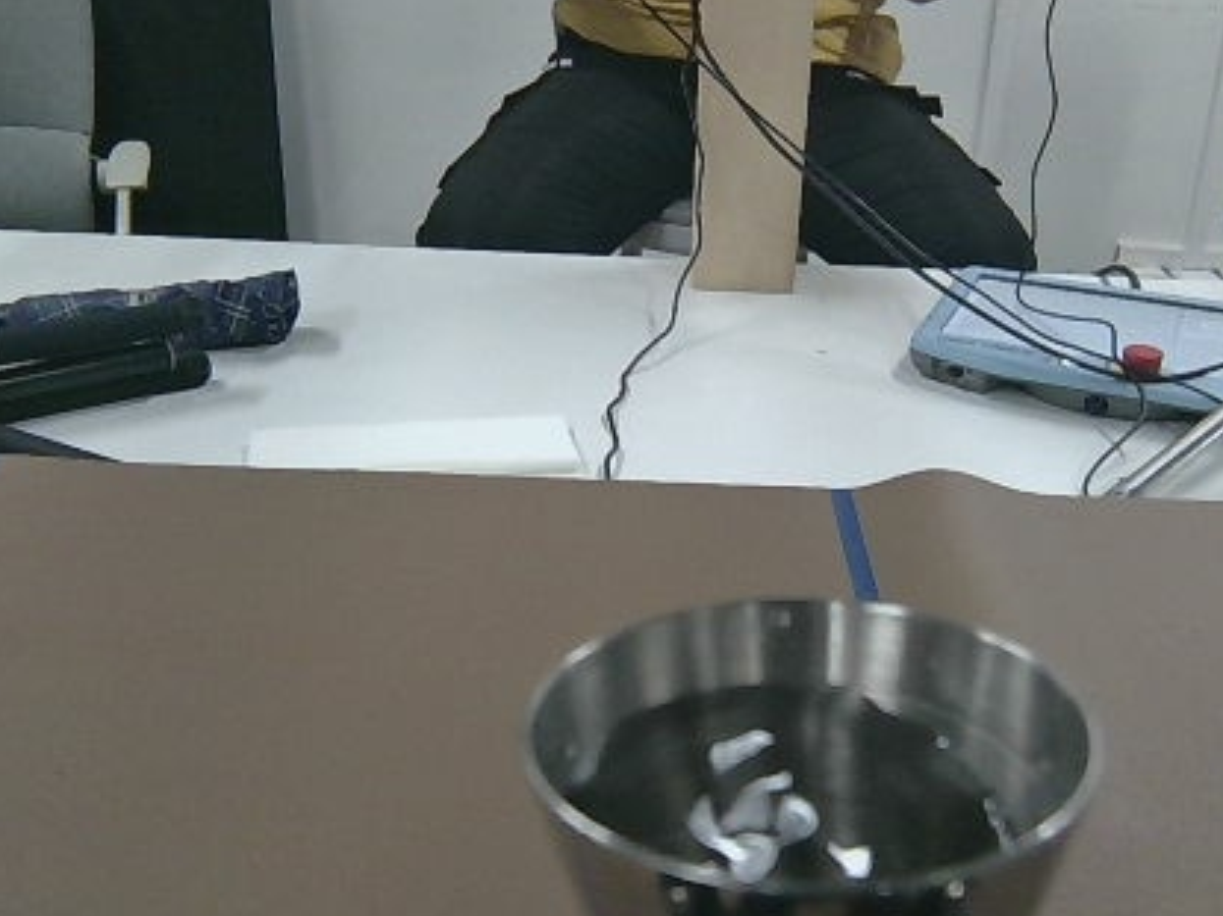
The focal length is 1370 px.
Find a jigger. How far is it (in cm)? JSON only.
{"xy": [811, 799], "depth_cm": 14.1}
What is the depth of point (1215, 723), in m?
0.497
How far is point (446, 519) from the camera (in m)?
0.611
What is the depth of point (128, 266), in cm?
121.9
